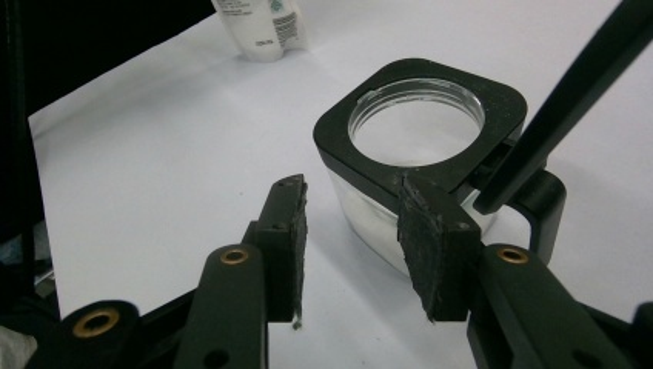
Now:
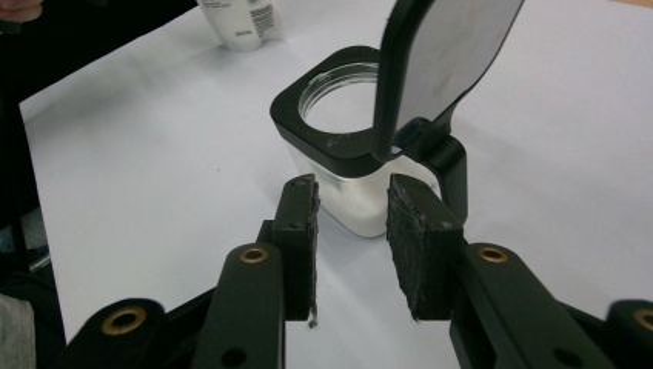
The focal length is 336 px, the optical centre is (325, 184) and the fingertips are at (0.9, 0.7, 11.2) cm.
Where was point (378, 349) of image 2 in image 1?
out of view
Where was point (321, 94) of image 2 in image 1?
[368, 115]
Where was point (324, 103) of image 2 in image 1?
[371, 125]
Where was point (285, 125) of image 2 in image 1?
[330, 151]
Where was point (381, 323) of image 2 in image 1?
out of view
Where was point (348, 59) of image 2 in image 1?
[402, 74]
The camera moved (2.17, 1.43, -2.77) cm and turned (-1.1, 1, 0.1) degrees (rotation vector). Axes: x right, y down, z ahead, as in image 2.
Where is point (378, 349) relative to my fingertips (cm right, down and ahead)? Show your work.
Match in image 1: out of view, so can't triangulate
Depth ≈ 17.2 cm
Right of the camera ≈ 2.7 cm
Down from the camera ≈ 8.6 cm
Offset = (right, down, depth) − fingertips = (2.7, 8.6, 17.2) − (0.9, 0.7, 11.2) = (1.8, 7.9, 6.0) cm
Between the fingers? no
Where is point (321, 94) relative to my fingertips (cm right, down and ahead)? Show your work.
Match in image 1: (368, 115)
Lens distortion: small
With the camera's turn undone = (368, 115) rotated by (1.1, -1, -0.1) degrees = (362, 108)
Disparity in x = 362 − 321 = 41 px
Pixels from centre = 362 − 325 = 37 px
Depth = (focal length × move right − pixels from centre × move ahead) / disparity = (336 × 2.17 − 37 × (-2.77)) / 41 = (729.12 − (-102.49)) / 41 = 831.61 / 41 = 20.3 cm
Right of the camera = (x − centre x) × depth / focal length = (321 − 325) × 20.3 / 336 = -0.2 cm
Down from the camera = (y − centre y) × depth / focal length = (94 − 184) × 20.3 / 336 = -5.4 cm
Offset = (right, down, depth) − fingertips = (-0.2, -5.4, 20.3) − (0.9, 0.7, 11.2) = (-1.1, -6.1, 9.1) cm
Between the fingers? no
